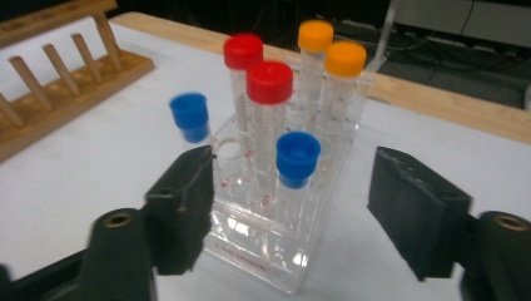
Q: Guess how far the wooden peg rack is from the lens. [mm] Use a full sentence.
A: Seen from the camera, the wooden peg rack lies at a depth of 283 mm.
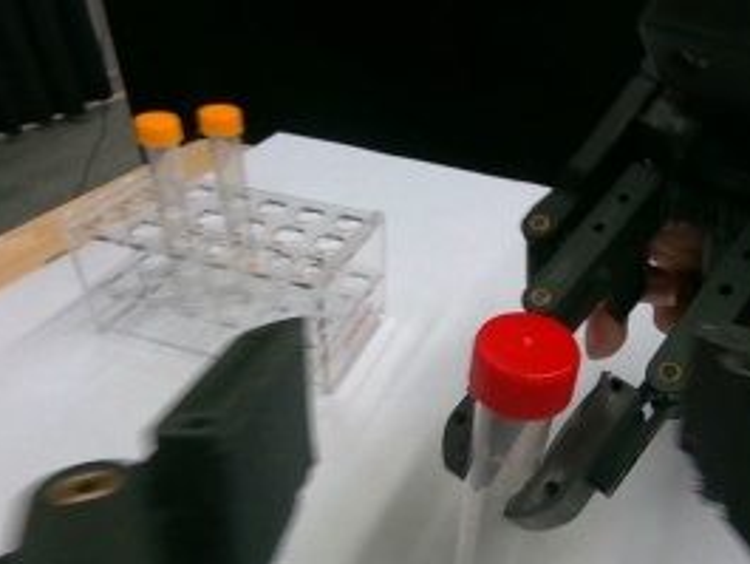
Q: Guess how far the red cap is from the lens. [mm] Use a full sentence.
A: Seen from the camera, the red cap lies at a depth of 123 mm.
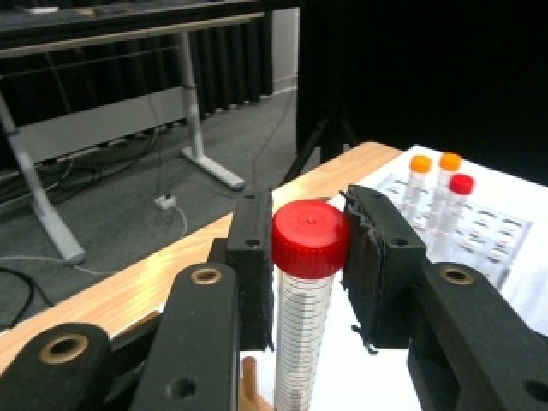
Q: Guess how far the red cap seen at x=310, y=226 is from the lens. [mm] Use a full sentence.
A: Seen from the camera, the red cap seen at x=310, y=226 lies at a depth of 87 mm.
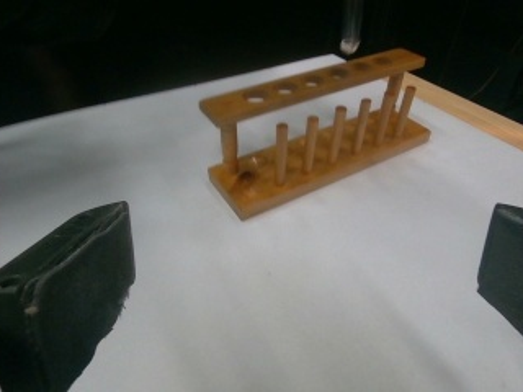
Q: Guess how far the wooden peg rack is from the lens. [mm] Use a full sentence.
A: Seen from the camera, the wooden peg rack lies at a depth of 327 mm.
